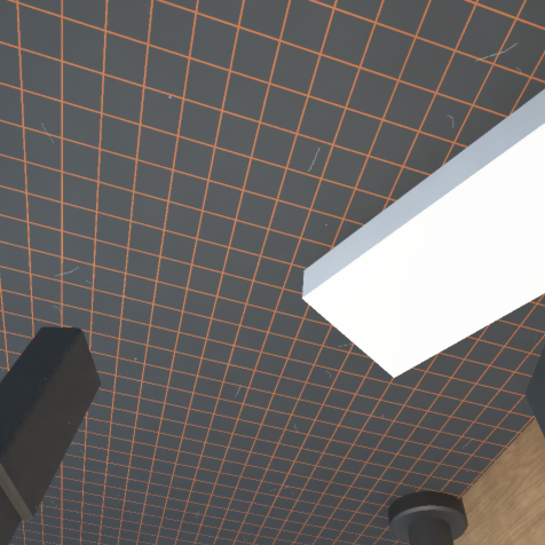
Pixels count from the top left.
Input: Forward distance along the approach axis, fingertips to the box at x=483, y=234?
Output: 18.7 cm
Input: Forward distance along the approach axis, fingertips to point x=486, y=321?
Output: 18.7 cm
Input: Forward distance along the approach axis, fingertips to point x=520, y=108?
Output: 22.1 cm
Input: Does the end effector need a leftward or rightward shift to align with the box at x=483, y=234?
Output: Right
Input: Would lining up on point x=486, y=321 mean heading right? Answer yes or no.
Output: Yes
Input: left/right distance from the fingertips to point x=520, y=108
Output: Right 12.6 cm
